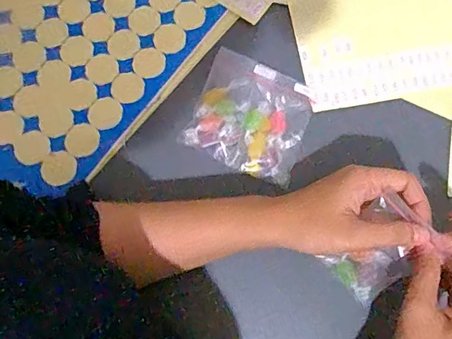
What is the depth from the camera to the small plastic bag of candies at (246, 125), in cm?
39.3
